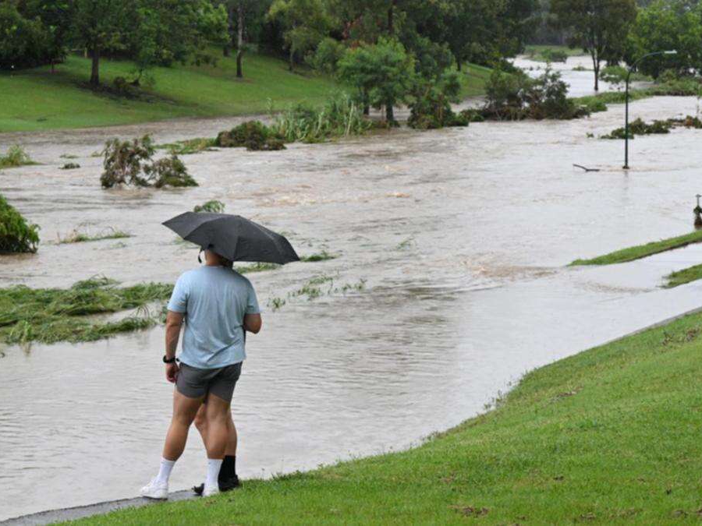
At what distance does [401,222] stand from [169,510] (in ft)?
102

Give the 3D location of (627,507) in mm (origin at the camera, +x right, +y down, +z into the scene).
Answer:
(1870, 1657, 8649)

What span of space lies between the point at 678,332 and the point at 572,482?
10.6 meters

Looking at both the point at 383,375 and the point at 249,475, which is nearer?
the point at 249,475

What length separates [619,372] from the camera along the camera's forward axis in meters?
16.2

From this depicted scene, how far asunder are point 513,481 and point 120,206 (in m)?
35.5

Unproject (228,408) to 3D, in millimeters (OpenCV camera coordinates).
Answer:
(-977, 1160, 10078)

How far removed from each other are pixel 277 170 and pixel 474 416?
136 feet

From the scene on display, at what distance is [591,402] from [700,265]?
15339 millimetres

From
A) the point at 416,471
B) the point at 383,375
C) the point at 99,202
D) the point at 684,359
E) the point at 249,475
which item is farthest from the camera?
the point at 99,202

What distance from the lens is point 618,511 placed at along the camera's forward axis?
28.1 feet

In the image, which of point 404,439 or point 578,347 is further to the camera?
point 578,347

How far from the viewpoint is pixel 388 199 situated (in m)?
46.4

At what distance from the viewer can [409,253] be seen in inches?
1312

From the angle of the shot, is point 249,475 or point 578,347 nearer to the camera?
point 249,475

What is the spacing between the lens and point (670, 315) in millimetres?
22586

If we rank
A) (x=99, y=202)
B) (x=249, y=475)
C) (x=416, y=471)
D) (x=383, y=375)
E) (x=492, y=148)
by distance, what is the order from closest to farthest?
(x=416, y=471), (x=249, y=475), (x=383, y=375), (x=99, y=202), (x=492, y=148)

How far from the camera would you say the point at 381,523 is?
8.49m

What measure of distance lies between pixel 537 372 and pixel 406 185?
33129 millimetres

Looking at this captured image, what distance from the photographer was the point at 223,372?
9.88 metres

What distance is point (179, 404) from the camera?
391 inches

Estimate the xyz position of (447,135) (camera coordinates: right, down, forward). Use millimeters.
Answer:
(5945, -7853, 78632)

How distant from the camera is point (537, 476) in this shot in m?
9.75
